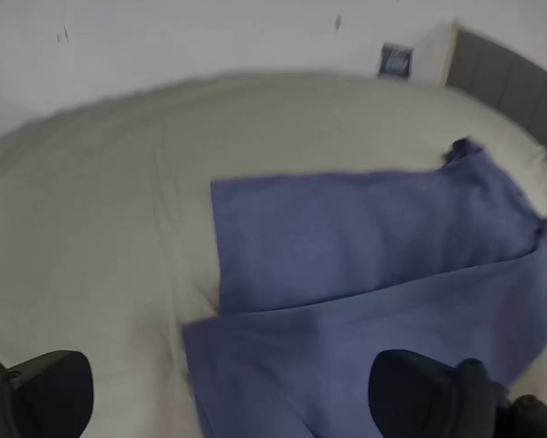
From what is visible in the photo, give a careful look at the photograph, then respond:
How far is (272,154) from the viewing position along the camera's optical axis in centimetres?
38.8

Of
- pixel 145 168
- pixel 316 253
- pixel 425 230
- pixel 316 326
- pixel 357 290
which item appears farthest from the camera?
pixel 145 168

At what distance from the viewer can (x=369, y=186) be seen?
35.0 cm

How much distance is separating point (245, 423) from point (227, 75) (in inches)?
34.20

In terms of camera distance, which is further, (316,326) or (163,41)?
(163,41)

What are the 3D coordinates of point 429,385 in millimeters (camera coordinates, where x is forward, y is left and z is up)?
(52, -45, -43)

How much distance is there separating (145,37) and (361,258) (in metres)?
0.91

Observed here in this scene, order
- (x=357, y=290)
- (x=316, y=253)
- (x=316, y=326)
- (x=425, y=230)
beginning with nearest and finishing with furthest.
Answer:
(x=316, y=326)
(x=357, y=290)
(x=316, y=253)
(x=425, y=230)

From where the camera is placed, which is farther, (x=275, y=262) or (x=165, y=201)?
(x=165, y=201)

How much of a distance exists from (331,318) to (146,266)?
19.0 cm

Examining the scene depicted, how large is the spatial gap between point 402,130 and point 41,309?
2.229 feet

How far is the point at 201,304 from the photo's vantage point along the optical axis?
0.716 ft

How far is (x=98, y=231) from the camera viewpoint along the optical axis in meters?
0.27

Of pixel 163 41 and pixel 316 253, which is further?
pixel 163 41

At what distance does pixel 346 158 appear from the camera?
393mm

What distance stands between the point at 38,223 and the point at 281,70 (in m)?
0.88

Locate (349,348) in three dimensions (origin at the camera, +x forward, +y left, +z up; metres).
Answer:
(0.198, -0.069, -0.110)

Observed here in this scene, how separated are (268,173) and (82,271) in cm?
27.1

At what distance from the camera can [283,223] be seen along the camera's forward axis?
0.29 metres

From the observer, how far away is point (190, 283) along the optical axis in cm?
23.2

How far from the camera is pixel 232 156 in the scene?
380 millimetres

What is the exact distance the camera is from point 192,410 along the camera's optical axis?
15.3 centimetres

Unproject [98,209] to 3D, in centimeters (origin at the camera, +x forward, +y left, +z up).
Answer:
(29.1, 23.7, 1.6)
